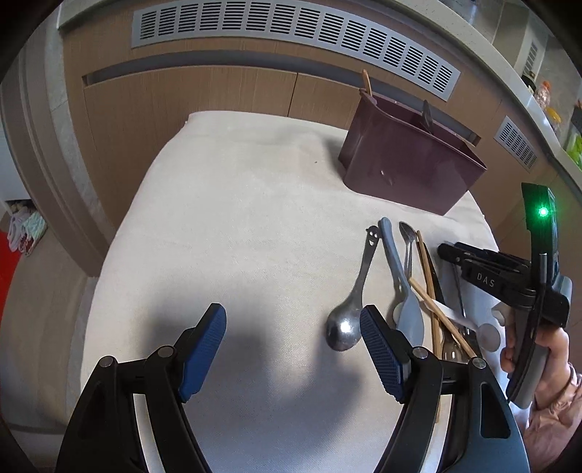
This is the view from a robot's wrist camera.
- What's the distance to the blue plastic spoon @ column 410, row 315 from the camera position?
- 155 mm
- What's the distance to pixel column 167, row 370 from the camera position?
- 62 mm
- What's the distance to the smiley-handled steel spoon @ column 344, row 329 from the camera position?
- 155 mm
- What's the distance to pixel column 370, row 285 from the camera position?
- 184 mm
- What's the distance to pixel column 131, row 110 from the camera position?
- 290 mm
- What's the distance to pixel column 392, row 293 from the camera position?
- 183 mm
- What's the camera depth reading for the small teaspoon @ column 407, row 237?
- 231 mm
